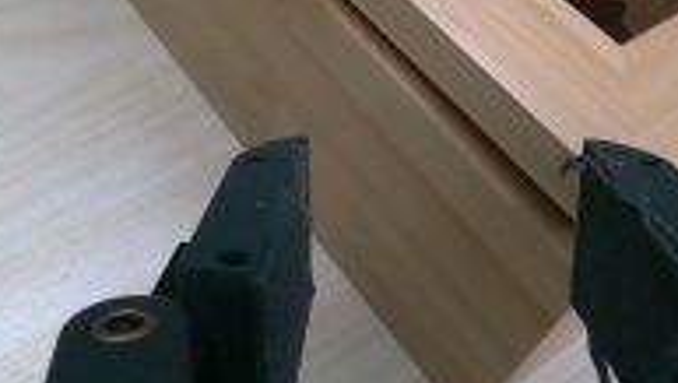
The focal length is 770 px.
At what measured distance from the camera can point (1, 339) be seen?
17.9 cm

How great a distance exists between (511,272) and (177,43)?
129 mm

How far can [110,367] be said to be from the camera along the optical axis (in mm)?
66

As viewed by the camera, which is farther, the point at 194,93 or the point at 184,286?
the point at 194,93

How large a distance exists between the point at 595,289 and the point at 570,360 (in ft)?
0.367

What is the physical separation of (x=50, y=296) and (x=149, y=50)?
0.082 meters

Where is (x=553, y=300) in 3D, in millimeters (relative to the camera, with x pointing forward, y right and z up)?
(121, 34, -17)

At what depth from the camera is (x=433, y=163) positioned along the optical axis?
14.0cm

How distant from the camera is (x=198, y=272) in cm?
7.5

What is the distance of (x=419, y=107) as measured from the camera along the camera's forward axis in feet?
0.444

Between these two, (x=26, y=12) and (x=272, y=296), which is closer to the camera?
(x=272, y=296)

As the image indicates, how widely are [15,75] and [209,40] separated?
6.0cm

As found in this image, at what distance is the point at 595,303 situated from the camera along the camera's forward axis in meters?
0.088

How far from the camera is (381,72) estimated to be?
140 mm

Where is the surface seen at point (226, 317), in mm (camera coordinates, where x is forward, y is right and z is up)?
(76, -11, -12)

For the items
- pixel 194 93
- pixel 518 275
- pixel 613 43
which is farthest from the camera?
pixel 194 93

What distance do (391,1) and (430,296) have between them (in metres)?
0.070

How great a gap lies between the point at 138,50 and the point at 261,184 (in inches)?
6.08

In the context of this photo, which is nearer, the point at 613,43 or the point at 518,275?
the point at 613,43

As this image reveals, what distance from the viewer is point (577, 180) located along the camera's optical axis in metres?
0.091

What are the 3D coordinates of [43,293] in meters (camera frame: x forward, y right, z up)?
(0.186, -0.070, -0.024)

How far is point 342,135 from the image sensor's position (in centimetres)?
16.4

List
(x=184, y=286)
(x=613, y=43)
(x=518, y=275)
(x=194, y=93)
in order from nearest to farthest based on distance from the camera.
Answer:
(x=184, y=286)
(x=613, y=43)
(x=518, y=275)
(x=194, y=93)
